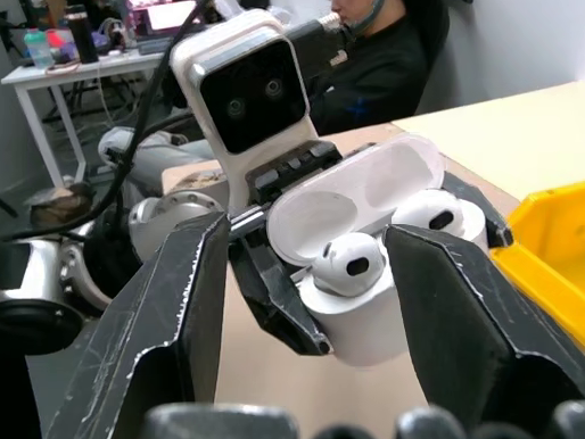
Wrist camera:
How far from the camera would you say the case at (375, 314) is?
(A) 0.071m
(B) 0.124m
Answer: B
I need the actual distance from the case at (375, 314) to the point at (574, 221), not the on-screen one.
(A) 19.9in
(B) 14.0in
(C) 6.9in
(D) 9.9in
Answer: B
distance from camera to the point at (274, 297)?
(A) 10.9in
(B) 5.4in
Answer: B
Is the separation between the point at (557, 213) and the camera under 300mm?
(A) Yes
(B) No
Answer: B
